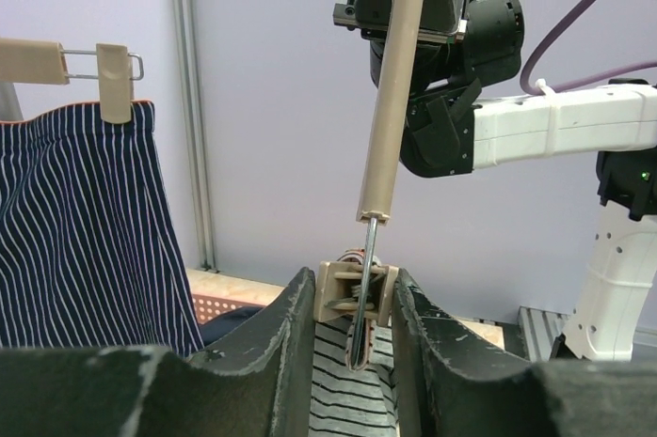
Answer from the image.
the navy garment at <69, 277> left/right of gripper ... left
gap fingertips the wooden clip at <116, 85> ... 30.0cm
gripper advance needed to reach the navy garment at <69, 277> ... 11.2cm
